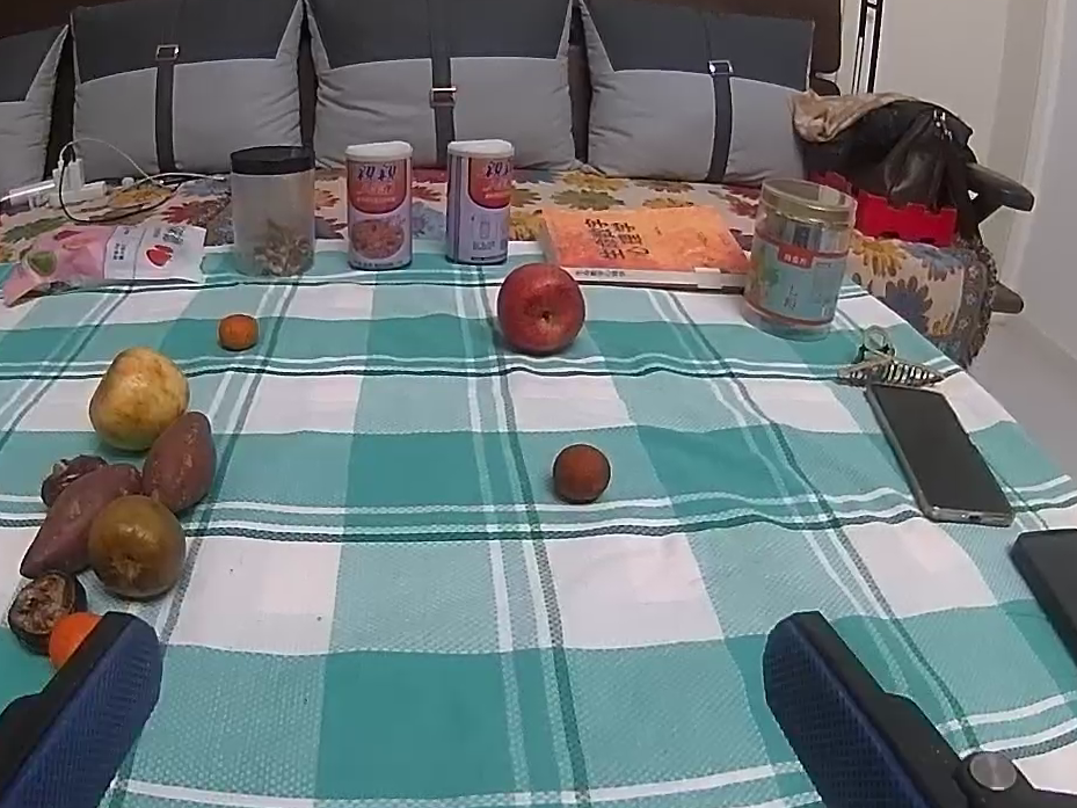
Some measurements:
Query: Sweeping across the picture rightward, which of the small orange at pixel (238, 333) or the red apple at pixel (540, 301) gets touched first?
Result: The small orange
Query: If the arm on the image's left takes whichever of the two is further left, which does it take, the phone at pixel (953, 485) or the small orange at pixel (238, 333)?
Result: The small orange
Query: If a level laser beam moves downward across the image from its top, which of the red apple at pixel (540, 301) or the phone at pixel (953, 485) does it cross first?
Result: The red apple
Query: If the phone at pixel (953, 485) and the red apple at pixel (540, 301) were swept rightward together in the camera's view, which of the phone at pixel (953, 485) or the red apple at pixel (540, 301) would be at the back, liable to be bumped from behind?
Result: The red apple
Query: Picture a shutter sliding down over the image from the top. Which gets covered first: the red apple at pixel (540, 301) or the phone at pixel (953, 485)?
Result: The red apple
